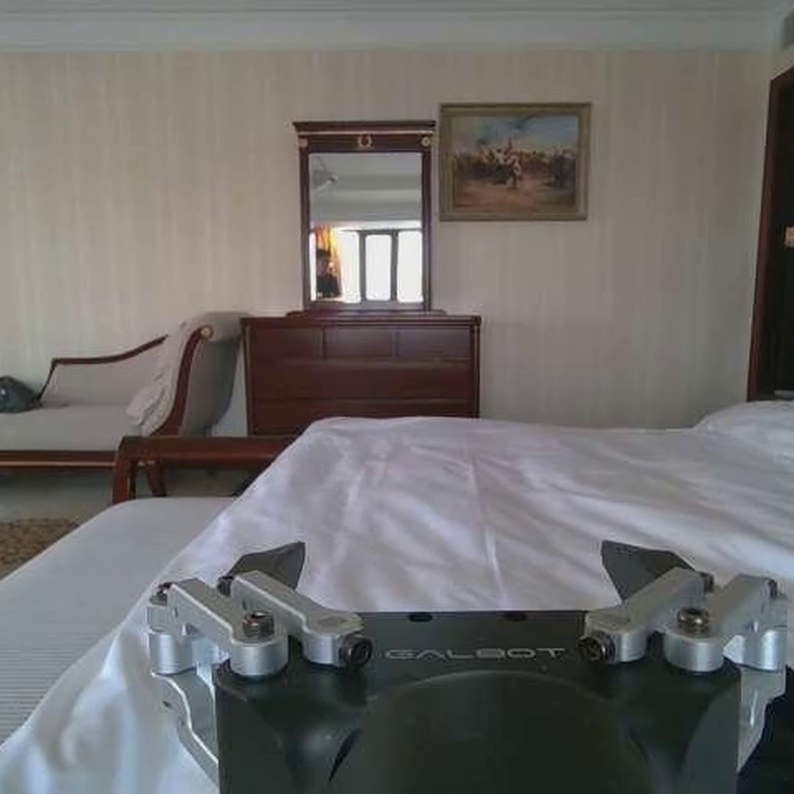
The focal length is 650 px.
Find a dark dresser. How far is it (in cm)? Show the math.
Position in the image: (315, 364)
Opposite edges: (245, 373), (478, 373)
Apparent size = 478 - 245 = 233 px
Real size ≈ 112.1 cm
Distance from the camera = focal length * real size / apparent size = 650 * 112.1 / 233 = 312.7 cm
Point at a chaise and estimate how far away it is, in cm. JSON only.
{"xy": [169, 387], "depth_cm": 292.2}
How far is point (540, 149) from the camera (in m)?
3.437
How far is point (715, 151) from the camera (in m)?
3.450
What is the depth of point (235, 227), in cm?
349.6
